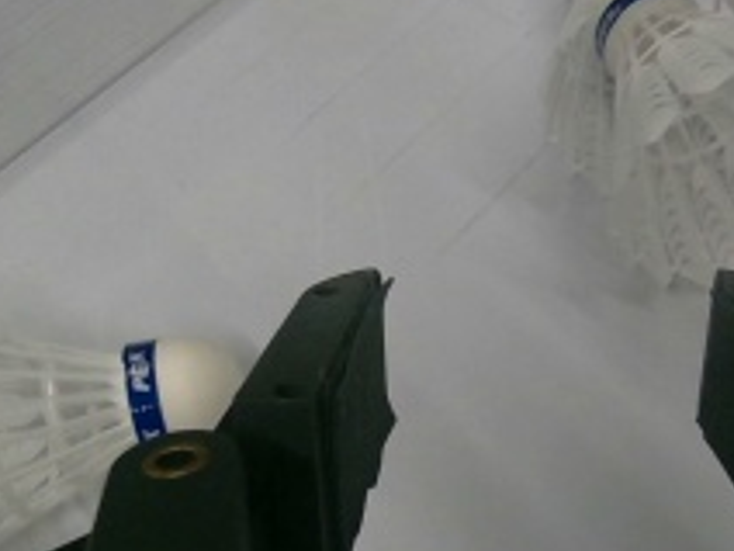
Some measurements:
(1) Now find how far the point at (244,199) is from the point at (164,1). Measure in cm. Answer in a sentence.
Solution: The estimated distance from the point at (244,199) to the point at (164,1) is 8.9cm.
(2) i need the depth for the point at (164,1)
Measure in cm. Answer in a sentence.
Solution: The camera is separated from the point at (164,1) by 26.2cm.
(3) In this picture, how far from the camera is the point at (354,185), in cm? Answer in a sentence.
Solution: The depth at the point at (354,185) is 20.8cm.
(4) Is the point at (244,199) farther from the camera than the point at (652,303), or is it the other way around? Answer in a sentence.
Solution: Depth comparison of the point at (244,199) and the point at (652,303): the farther is the point at (244,199).
